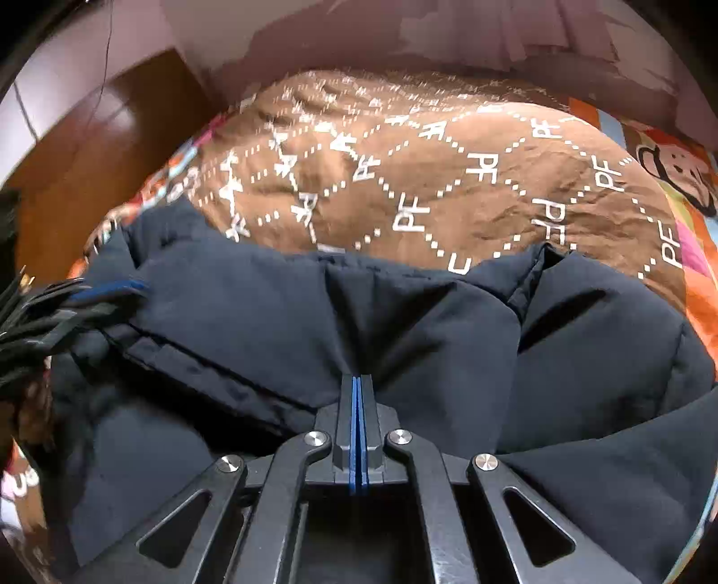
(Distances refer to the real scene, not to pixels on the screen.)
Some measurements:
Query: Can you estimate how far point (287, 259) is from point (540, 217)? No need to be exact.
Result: 16 cm.
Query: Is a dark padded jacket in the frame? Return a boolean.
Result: True
